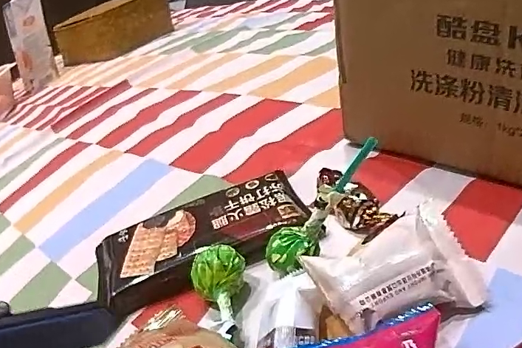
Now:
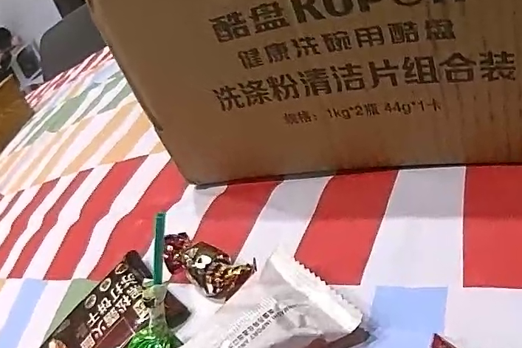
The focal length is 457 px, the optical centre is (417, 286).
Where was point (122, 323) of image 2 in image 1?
[262, 217]
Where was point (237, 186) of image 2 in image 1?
[389, 156]
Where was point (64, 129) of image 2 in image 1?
[208, 54]
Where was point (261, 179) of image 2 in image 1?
[413, 158]
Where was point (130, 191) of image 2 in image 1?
[278, 126]
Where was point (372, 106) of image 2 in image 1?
out of view
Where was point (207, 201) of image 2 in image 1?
[359, 158]
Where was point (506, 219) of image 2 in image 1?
out of view
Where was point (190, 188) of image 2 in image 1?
[343, 143]
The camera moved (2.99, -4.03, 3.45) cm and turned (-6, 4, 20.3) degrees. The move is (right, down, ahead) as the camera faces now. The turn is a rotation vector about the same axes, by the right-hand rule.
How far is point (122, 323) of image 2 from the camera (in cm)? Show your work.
Same point in image 1: (262, 217)
Lens distortion: too large to triangulate
Depth ≈ 17.2 cm
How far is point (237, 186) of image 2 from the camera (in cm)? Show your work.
Same point in image 1: (389, 156)
Lens distortion: too large to triangulate
Depth ≈ 23.4 cm
